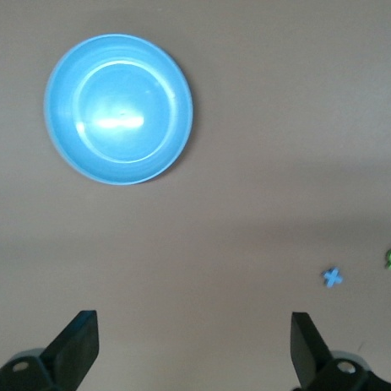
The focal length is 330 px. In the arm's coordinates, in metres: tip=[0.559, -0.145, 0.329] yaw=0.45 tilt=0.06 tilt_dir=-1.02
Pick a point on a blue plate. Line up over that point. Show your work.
Blue plate: pixel (117, 107)
Where the gripper would land: (206, 215)
Gap right in the image ≈ -0.122 m
Gap up in the image ≈ 0.158 m
Image right, in the arm's axes = (cos(yaw), sin(yaw)) = (cos(0.45), sin(0.45)) = (0.900, 0.435)
Image up, in the arm's axes = (-sin(yaw), cos(yaw)) = (-0.435, 0.900)
Move = gap right × image right + gap up × image up = -0.122 × (0.900, 0.435) + 0.158 × (-0.435, 0.900) = (-0.179, 0.089) m
Target = tip + move = (0.559, -0.145) + (-0.179, 0.089) = (0.380, -0.056) m
Distance to move = √((-0.179)² + 0.089²) = 0.200 m
Lined up before the move (within 0.02 m)? 0.200 ≥ 0.02, so no
